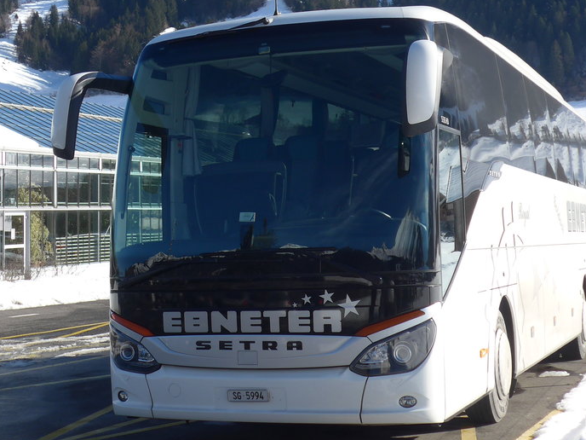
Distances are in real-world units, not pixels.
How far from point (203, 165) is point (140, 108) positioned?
2.46ft

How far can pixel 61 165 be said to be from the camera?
35974 millimetres

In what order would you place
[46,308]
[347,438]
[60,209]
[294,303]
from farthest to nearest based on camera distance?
[60,209]
[46,308]
[347,438]
[294,303]

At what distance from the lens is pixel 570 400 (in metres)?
9.03

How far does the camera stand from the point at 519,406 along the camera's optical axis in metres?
8.92

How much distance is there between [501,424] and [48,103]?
124ft

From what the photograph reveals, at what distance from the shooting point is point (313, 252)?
618cm

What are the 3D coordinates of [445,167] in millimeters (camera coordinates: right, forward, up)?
(1018, 6519, 353)

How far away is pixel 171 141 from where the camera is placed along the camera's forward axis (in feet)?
22.5

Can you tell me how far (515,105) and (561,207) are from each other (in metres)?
2.37

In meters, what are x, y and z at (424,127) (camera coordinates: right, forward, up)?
(0.76, 5.57, 0.53)

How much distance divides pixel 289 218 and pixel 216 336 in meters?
0.90

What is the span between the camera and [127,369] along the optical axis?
21.7 feet

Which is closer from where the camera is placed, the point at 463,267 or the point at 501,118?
the point at 463,267

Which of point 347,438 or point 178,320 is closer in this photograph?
point 178,320

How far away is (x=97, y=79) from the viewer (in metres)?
6.92

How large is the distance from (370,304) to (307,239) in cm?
58

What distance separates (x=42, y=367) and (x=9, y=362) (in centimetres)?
66

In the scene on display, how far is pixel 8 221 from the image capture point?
33.4m

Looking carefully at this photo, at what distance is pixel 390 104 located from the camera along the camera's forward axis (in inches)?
256

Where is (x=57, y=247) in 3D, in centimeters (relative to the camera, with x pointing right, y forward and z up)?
(-883, 3595, -104)

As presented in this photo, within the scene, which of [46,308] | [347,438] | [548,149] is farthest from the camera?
[46,308]
